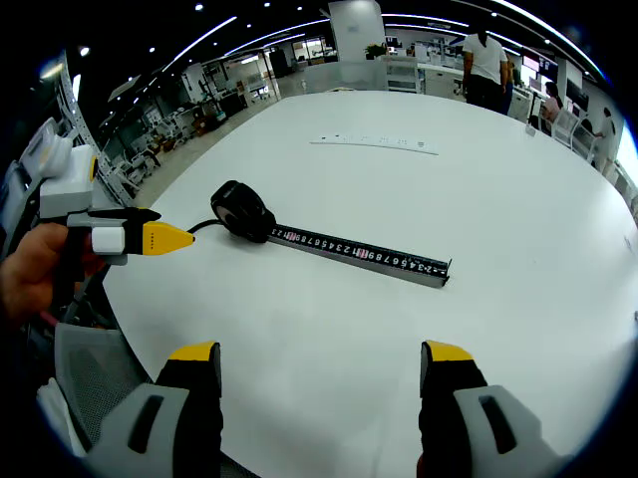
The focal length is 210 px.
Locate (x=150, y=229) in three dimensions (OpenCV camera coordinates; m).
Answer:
(-0.150, -0.014, 0.139)

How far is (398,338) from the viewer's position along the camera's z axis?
0.616 ft

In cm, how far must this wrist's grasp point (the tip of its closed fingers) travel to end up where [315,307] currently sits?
10.1

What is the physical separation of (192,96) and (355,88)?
197.56 inches

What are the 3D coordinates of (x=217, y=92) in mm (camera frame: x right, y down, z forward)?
(-2516, -3694, 3602)

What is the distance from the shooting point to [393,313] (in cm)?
20.5

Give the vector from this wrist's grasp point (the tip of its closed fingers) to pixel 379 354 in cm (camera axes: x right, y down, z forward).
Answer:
(5.1, 4.4, 5.7)

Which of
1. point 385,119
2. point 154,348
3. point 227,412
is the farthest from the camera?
point 385,119

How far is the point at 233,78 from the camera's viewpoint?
12.595 ft

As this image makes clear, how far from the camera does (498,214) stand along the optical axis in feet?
0.815

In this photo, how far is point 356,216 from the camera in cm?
29.6

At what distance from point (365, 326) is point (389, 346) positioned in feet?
0.108

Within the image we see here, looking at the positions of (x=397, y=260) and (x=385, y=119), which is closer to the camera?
(x=397, y=260)

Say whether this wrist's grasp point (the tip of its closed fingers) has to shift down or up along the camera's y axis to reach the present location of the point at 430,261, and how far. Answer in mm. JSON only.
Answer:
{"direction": "up", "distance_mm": 44}

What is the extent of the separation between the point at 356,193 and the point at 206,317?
28.6 cm

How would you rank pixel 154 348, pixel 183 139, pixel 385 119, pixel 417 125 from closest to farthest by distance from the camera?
1. pixel 154 348
2. pixel 417 125
3. pixel 385 119
4. pixel 183 139

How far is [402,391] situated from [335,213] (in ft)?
0.807

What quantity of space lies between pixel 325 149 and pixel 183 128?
208.27 inches

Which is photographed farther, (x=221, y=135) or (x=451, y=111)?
(x=221, y=135)

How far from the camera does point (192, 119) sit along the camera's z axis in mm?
3672

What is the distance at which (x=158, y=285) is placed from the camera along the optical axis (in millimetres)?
292

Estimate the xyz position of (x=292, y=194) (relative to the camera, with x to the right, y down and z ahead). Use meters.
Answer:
(-0.052, -0.088, 0.353)

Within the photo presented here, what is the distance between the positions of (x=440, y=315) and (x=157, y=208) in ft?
2.280

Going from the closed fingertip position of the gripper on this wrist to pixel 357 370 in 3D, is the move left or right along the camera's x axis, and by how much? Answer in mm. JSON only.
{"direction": "right", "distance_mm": 29}

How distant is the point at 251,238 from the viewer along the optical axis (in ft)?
0.959

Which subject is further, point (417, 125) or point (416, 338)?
point (417, 125)

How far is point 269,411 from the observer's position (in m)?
0.160
